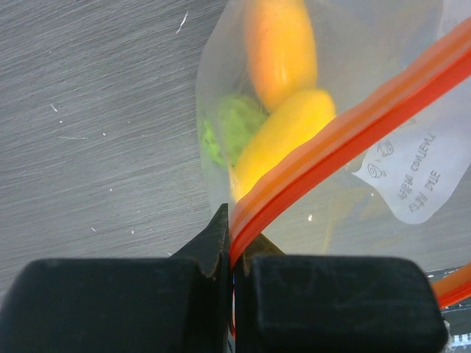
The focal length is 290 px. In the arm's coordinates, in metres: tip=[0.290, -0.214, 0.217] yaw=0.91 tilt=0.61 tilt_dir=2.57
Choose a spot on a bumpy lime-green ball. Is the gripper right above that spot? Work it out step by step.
Bumpy lime-green ball: at (241, 114)
Going straight down, the gripper lands at: (244, 145)
Error right in the picture ≈ -0.003 m
Error up in the picture ≈ 0.038 m
Picture right, in the arm's axes = (cos(yaw), sin(yaw)) = (cos(0.91), sin(0.91)) = (0.614, 0.790)
Picture up, in the arm's axes = (-sin(yaw), cos(yaw)) = (-0.790, 0.614)
Move = error right × picture right + error up × picture up = -0.003 × (0.614, 0.790) + 0.038 × (-0.790, 0.614) = (-0.032, 0.021) m
New position = tip + move = (0.290, -0.214) + (-0.032, 0.021) = (0.258, -0.193) m
Length of the move = √((-0.032)² + 0.021²) = 0.038 m
Lined up (within 0.02 m)? 0.038 ≥ 0.02, so no
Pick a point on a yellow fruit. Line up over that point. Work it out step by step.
Yellow fruit: at (280, 44)
Going straight down, the gripper lands at: (244, 145)
Error right in the picture ≈ 0.035 m
Error up in the picture ≈ 0.106 m
Picture right, in the arm's axes = (cos(yaw), sin(yaw)) = (cos(0.91), sin(0.91)) = (0.614, 0.790)
Picture up, in the arm's axes = (-sin(yaw), cos(yaw)) = (-0.790, 0.614)
Move = error right × picture right + error up × picture up = 0.035 × (0.614, 0.790) + 0.106 × (-0.790, 0.614) = (-0.062, 0.093) m
New position = tip + move = (0.290, -0.214) + (-0.062, 0.093) = (0.228, -0.121) m
Length of the move = √((-0.062)² + 0.093²) = 0.112 m
Lined up before moving (within 0.02 m)? 0.112 ≥ 0.02, so no
